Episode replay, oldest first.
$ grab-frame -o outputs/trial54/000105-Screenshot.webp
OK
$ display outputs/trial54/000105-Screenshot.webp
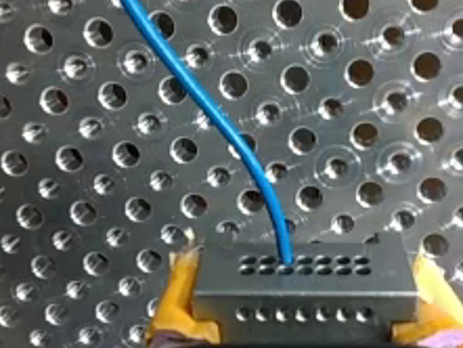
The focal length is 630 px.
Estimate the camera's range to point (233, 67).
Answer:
19.9 cm
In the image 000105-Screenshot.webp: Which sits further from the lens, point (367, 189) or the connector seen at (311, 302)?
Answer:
Point (367, 189)
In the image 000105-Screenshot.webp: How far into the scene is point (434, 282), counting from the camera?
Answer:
12.9 cm
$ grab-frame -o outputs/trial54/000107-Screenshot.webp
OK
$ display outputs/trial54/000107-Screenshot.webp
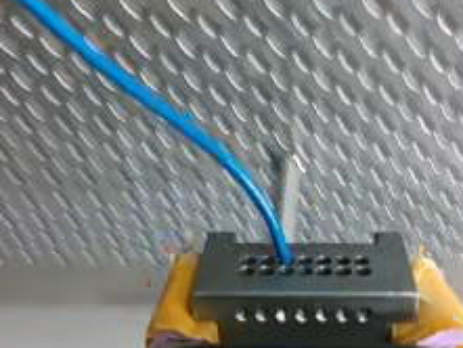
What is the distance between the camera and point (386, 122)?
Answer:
30.3 cm
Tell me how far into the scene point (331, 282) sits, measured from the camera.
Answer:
12.4 cm
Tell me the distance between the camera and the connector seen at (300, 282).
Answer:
12.5 cm
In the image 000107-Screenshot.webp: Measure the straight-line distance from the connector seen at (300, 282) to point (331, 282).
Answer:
0.6 cm
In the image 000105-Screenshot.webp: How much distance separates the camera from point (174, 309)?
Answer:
12.8 cm
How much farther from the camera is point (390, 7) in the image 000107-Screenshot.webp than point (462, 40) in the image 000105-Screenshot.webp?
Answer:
7.3 cm
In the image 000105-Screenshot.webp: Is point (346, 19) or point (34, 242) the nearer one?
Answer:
Point (346, 19)
